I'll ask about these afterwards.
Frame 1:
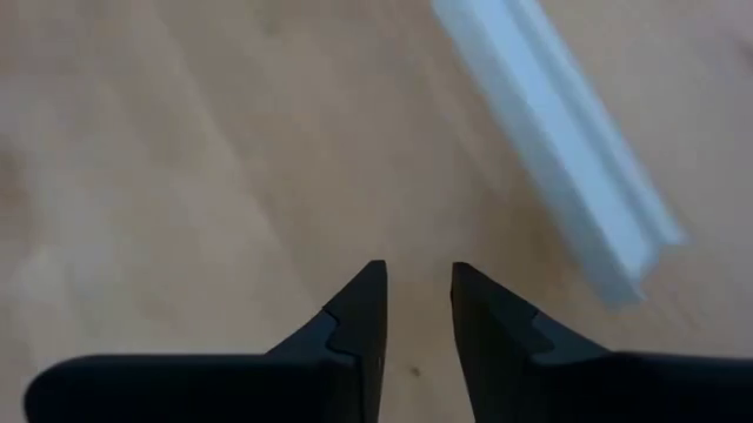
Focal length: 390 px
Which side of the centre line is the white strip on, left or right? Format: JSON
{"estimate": "right"}

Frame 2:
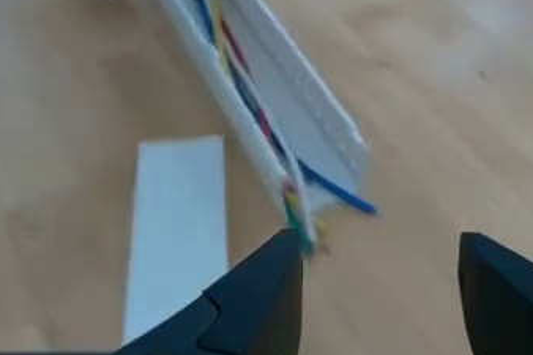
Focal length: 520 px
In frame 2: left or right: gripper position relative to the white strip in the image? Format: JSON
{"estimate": "right"}

